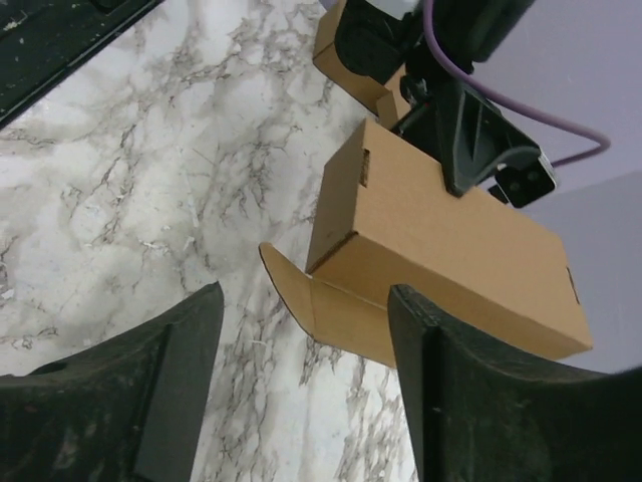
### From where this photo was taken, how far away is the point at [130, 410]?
76 mm

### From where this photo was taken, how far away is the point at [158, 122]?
413 mm

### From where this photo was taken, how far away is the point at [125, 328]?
349 mm

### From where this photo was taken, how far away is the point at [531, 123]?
746 mm

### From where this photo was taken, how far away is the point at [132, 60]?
407 mm

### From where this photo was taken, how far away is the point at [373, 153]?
225 mm

